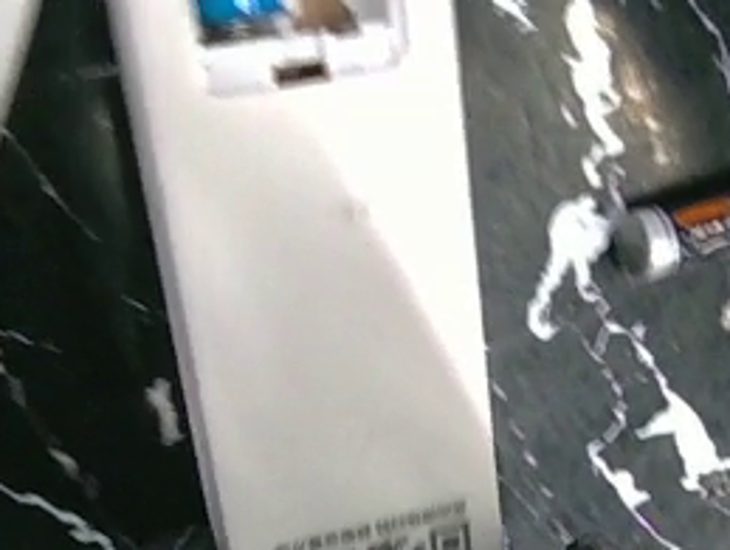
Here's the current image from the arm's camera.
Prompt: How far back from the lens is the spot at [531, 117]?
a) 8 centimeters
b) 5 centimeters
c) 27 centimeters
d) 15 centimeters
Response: d

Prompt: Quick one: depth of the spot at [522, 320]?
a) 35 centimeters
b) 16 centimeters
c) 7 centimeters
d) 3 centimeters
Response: b

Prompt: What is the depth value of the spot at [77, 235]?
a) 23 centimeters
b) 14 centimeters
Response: b

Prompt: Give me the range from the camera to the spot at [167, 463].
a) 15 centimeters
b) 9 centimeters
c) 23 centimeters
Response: a

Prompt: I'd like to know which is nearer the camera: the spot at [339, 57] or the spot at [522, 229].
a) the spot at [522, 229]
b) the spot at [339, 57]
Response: b

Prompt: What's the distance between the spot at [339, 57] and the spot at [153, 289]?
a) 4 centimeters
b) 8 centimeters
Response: a

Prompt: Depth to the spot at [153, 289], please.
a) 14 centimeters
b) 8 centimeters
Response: a

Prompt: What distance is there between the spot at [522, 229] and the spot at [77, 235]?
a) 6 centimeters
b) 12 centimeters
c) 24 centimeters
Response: a

